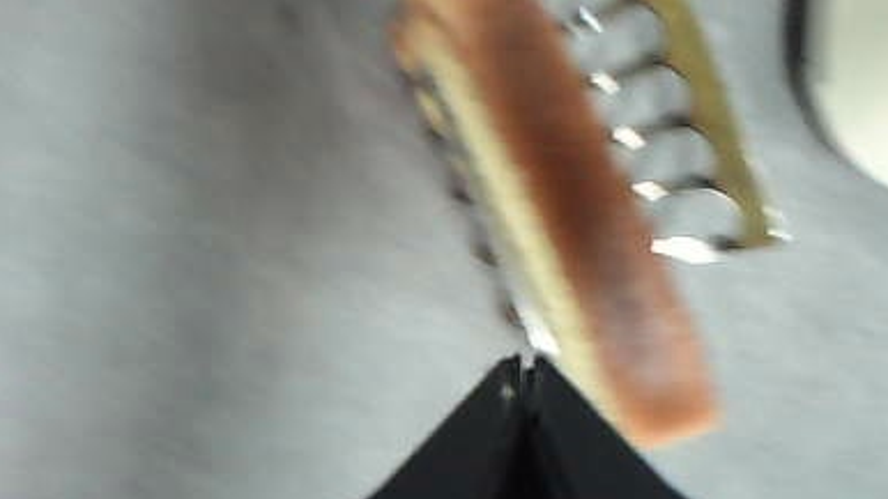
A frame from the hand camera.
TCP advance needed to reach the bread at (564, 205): 8.4 cm
